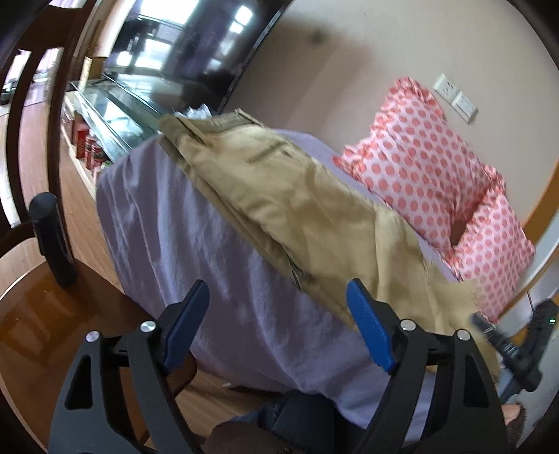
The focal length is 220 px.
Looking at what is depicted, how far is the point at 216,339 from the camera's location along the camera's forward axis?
273mm

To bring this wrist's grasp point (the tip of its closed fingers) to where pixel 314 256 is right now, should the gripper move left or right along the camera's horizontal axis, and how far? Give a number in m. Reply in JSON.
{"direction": "right", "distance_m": 0.026}

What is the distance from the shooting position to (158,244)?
0.22 meters

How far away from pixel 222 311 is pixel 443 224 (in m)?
0.62

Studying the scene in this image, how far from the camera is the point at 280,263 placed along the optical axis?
0.16 meters

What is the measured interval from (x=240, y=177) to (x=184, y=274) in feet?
0.42

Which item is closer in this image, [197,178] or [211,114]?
[197,178]

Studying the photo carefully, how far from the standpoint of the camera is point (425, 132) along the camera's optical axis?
485 mm

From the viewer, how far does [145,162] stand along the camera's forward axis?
0.636ft

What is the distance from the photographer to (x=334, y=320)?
18.9cm

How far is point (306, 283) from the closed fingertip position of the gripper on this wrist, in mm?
29

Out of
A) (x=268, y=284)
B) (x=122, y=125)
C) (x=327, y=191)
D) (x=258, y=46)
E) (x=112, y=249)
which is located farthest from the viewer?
(x=122, y=125)

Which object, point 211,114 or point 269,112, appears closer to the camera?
point 211,114

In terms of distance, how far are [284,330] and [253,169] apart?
0.17m

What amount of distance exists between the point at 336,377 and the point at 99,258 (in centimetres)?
96.9

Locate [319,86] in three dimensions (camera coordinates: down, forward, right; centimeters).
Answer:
(-50.5, 63.5, 14.4)

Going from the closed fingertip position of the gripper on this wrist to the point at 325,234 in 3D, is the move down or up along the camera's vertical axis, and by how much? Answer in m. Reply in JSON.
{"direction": "up", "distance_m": 0.029}

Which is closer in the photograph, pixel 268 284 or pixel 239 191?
pixel 239 191

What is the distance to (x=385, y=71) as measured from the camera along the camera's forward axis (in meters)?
0.52

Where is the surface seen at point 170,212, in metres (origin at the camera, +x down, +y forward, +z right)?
(-0.016, 0.198, -0.110)

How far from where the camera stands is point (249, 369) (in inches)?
12.38

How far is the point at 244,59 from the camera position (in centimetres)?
54.2

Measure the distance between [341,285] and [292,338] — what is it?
113 millimetres

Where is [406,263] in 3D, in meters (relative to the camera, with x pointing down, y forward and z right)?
(0.054, 0.281, 0.194)

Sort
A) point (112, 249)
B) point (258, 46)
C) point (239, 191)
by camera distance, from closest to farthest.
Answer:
point (239, 191), point (112, 249), point (258, 46)

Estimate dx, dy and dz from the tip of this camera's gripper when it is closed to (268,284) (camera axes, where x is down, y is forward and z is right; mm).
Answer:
(17, 65, -9)

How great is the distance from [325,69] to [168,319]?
2.711 feet
